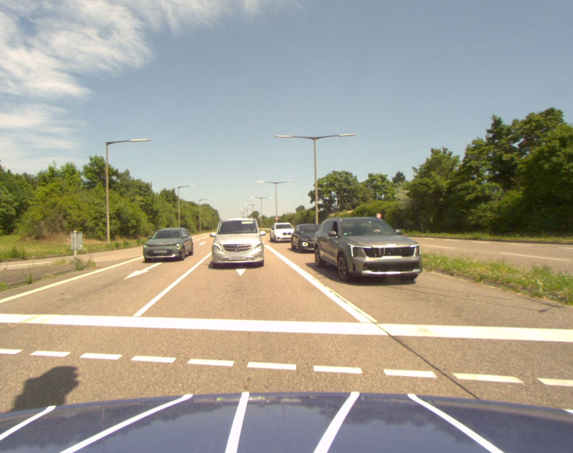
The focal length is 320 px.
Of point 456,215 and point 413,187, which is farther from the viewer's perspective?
point 413,187

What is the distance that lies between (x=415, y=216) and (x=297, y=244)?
24168 millimetres

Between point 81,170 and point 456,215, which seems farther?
point 81,170

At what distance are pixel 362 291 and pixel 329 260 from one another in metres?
1.93

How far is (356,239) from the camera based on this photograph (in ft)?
29.5

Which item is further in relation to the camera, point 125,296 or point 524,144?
point 524,144

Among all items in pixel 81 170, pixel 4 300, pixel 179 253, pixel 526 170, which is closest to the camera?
pixel 4 300

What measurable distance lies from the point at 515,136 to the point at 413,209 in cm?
1124

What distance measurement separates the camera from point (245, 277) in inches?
399

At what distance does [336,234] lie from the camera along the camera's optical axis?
11.3 m

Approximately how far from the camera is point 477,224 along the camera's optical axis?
1246 inches

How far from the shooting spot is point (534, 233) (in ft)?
87.2

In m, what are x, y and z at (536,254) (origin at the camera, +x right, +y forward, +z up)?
(10.43, 15.27, -1.20)

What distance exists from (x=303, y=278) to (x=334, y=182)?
64.6 meters

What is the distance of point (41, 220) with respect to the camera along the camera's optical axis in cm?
2712

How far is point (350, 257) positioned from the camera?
820 cm

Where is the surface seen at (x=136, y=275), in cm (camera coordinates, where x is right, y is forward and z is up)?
(-542, 1092, -176)

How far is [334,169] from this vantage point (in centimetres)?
7723

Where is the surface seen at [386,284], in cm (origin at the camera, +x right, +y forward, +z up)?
(249, 881, -150)

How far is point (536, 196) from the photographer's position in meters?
27.9

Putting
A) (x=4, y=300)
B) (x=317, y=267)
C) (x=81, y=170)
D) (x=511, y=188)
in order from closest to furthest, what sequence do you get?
(x=4, y=300) < (x=317, y=267) < (x=511, y=188) < (x=81, y=170)

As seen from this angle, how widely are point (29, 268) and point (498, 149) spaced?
3639 centimetres

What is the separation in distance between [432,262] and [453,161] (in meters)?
26.7
